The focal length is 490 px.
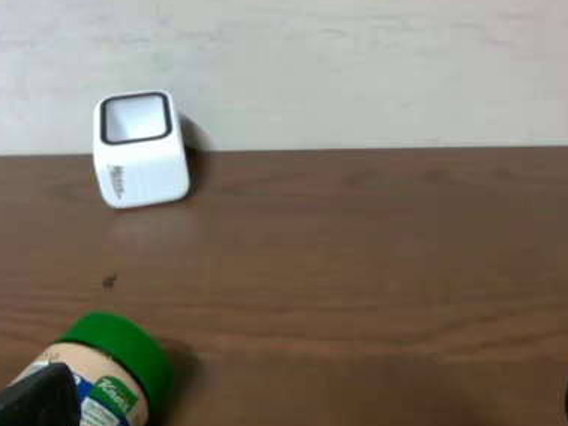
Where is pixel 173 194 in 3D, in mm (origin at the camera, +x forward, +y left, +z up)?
(508, 113, 19)

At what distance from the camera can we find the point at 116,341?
253 mm

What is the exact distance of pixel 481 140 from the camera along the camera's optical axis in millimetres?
572

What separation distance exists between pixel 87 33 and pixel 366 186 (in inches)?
14.26

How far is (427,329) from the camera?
1.066 ft

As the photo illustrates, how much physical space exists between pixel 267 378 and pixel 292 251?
13.8 cm

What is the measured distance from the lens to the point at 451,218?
1.459ft

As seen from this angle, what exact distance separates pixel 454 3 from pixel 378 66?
0.101m

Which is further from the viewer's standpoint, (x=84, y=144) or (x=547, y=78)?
(x=84, y=144)

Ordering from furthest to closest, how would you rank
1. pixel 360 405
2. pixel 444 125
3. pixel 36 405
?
pixel 444 125
pixel 360 405
pixel 36 405

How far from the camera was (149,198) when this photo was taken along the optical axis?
0.504 metres

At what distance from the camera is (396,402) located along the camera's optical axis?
27.7 cm

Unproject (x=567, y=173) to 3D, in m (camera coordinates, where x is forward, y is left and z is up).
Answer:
(0.503, -0.304, 0.043)

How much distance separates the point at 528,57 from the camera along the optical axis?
51.9 centimetres

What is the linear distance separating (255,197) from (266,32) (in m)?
0.187

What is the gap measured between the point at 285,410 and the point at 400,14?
0.421 meters

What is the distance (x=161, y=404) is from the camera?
275 mm

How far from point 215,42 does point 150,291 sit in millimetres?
306

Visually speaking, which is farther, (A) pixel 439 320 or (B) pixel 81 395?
(A) pixel 439 320

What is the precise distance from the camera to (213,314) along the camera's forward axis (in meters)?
0.359

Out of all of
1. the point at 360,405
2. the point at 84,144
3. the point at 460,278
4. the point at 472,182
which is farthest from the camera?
the point at 84,144

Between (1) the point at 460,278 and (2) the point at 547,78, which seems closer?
(1) the point at 460,278

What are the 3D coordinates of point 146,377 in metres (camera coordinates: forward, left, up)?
(0.254, 0.071, -0.085)
